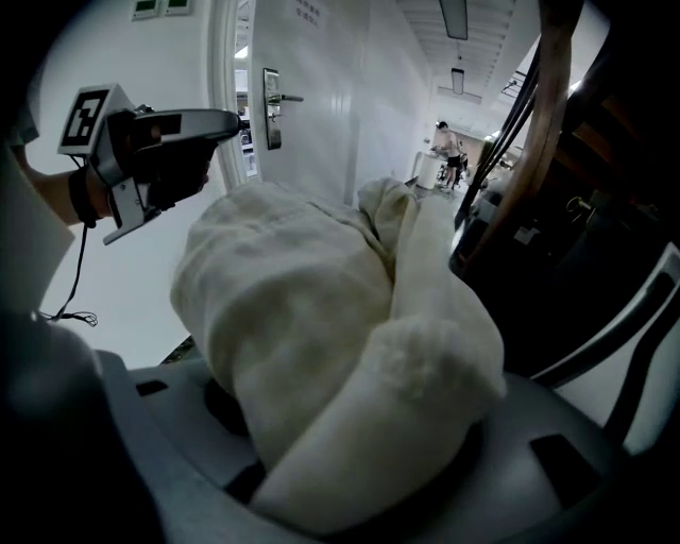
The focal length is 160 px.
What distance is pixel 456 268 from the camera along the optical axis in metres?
1.305

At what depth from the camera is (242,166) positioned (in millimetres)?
579

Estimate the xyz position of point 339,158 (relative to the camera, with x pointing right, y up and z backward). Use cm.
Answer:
(0.8, 79.7, -102.4)

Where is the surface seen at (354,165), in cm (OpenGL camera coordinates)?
(13.8, 90.2, -124.4)

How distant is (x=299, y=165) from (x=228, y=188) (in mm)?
368

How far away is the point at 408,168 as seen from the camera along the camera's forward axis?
2702mm

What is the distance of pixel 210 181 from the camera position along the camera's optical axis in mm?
520

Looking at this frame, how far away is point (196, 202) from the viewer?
1.671ft

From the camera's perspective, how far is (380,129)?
1303 mm

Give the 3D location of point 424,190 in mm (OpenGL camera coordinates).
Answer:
(1862, 1702, -3028)

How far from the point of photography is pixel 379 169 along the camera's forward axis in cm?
172.0

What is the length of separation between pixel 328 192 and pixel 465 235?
1298 millimetres

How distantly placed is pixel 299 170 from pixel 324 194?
0.336 m

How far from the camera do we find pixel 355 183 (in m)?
1.404

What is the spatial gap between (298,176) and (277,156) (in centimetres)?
17.8

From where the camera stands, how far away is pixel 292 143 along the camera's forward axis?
63.4 cm

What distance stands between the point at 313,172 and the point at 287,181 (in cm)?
22.7
